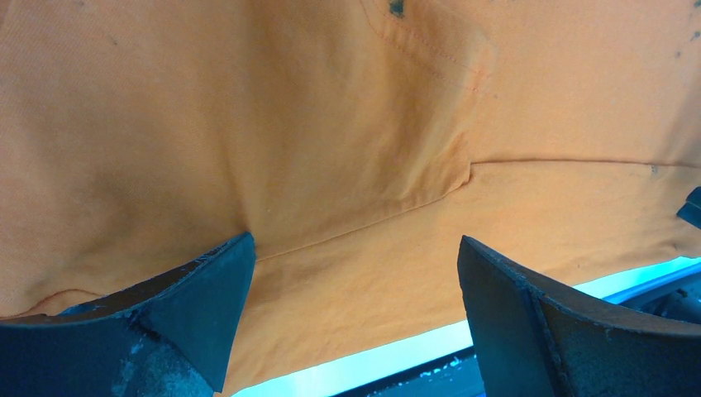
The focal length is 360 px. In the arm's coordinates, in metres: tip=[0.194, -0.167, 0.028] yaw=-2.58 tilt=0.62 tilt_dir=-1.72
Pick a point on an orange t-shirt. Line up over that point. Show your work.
Orange t-shirt: at (331, 108)
Going straight down, the gripper lands at: (332, 219)
Error right in the picture ≈ -0.002 m
Error up in the picture ≈ 0.052 m
Picture right, in the arm's axes = (cos(yaw), sin(yaw)) = (cos(-2.58), sin(-2.58)) = (-0.846, -0.533)
Picture up, in the arm's axes = (-sin(yaw), cos(yaw)) = (0.533, -0.846)
Move = error right × picture right + error up × picture up = -0.002 × (-0.846, -0.533) + 0.052 × (0.533, -0.846) = (0.029, -0.043) m
Goal = tip + move = (0.194, -0.167) + (0.029, -0.043) = (0.223, -0.210) m
Distance to move = √(0.029² + (-0.043)²) = 0.052 m
Already lined up (within 0.02 m)? 0.052 ≥ 0.02, so no
